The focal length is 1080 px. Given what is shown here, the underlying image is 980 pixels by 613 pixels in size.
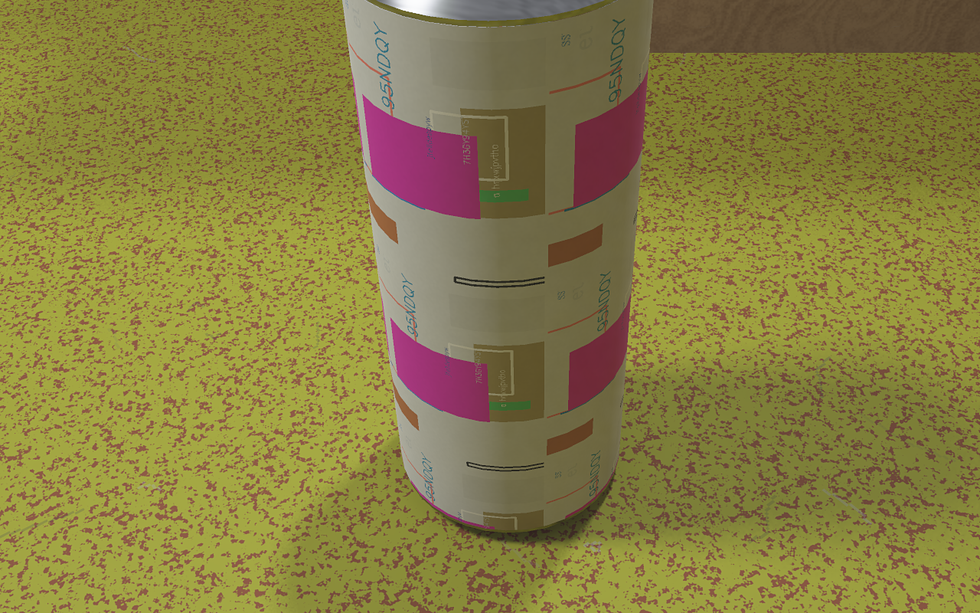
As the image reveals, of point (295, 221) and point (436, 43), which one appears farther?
point (295, 221)

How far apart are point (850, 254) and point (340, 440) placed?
6.29 inches

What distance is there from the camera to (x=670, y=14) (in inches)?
15.80

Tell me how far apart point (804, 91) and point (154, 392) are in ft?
0.81

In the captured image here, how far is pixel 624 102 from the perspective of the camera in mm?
182

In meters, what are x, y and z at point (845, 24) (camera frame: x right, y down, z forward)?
(0.131, -0.104, 0.400)

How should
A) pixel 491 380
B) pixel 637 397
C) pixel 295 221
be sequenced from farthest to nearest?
1. pixel 295 221
2. pixel 637 397
3. pixel 491 380

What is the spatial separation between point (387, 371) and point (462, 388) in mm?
77

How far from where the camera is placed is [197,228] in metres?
0.34

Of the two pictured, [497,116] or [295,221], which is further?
[295,221]

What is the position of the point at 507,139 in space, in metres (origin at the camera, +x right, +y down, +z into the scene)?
(0.003, -0.027, 0.175)

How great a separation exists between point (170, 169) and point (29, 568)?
0.16m

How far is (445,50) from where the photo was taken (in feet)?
0.54

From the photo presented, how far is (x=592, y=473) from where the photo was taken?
243 millimetres

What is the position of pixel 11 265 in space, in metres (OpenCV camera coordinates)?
(-0.145, -0.012, 0.329)

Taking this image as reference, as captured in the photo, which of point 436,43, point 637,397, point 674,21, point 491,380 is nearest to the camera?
point 436,43

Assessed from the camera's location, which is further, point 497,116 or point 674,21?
point 674,21

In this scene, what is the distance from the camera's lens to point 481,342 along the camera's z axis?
20.6 centimetres

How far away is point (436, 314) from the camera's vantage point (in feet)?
0.67

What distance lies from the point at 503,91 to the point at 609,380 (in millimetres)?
80

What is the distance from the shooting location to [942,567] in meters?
0.24

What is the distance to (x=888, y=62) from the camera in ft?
1.32

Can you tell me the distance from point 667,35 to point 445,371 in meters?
0.24
